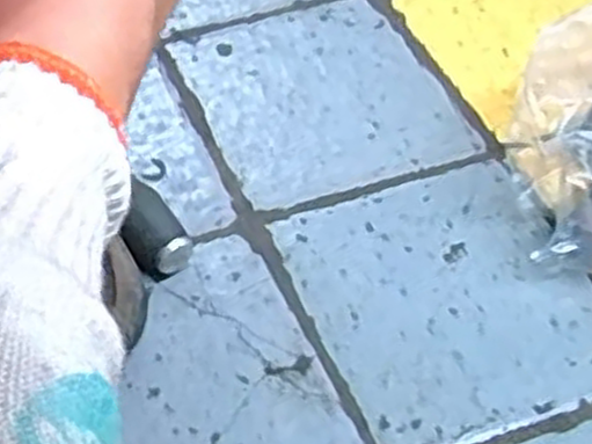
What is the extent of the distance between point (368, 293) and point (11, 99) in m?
0.306

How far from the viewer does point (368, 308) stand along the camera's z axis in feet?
1.516

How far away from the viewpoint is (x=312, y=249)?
1.572 feet

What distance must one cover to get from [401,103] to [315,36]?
73mm

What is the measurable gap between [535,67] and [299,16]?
0.534ft

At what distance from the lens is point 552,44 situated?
0.497 meters

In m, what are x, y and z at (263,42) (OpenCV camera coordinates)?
(-0.024, -0.114, 0.568)

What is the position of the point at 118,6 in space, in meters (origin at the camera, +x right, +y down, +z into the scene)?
(-0.046, -0.055, 0.221)

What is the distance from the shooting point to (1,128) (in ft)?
0.589

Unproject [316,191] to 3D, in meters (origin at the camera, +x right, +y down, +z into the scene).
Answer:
(0.008, -0.016, 0.501)

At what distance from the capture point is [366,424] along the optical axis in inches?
16.67

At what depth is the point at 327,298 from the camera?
462mm

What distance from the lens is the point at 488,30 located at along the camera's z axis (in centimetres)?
60.7

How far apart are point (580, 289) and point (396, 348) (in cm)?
10.7

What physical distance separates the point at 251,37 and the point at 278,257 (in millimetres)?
168

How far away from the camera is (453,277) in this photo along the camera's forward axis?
0.484 meters

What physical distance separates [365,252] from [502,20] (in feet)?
0.706

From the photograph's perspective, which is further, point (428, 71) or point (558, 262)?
point (428, 71)

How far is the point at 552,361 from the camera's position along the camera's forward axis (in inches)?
18.24
